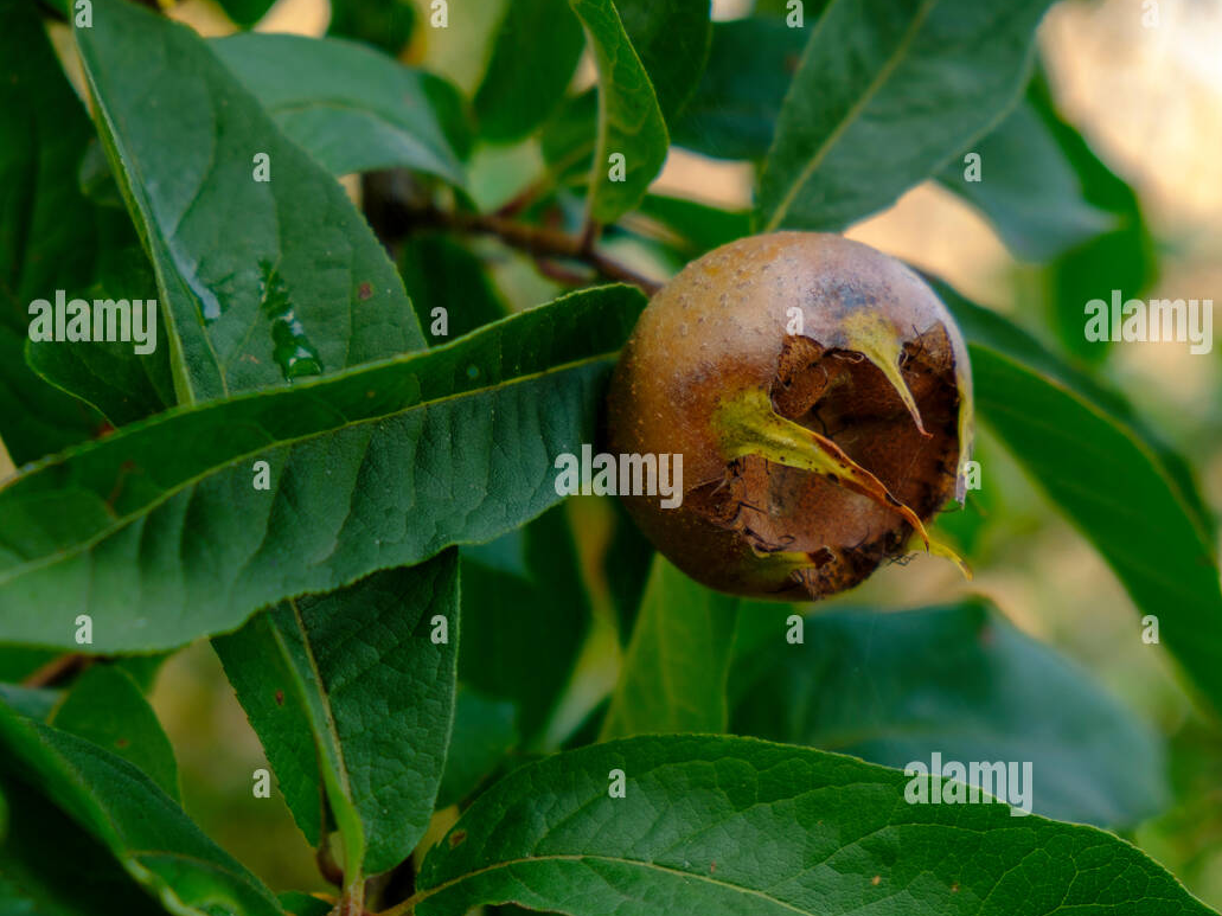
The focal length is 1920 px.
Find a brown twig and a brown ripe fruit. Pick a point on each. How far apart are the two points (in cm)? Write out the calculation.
Brown twig: pixel (542, 247), depth ~ 27.6 cm
Brown ripe fruit: pixel (793, 415), depth ~ 20.9 cm
Difference in the image plane ~ 4.1 cm
Depth difference = 27.6 - 20.9 = 6.7 cm
Straight-line distance = sqrt(difference in the image plane**2 + depth difference**2) = sqrt(4.1**2 + 6.7**2) = 7.9 cm
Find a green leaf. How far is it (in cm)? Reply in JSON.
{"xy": [308, 344], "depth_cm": 20.8}
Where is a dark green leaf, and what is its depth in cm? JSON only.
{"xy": [827, 872], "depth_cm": 20.4}
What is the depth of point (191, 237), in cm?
20.6
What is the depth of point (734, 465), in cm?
20.8
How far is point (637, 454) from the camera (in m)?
0.212
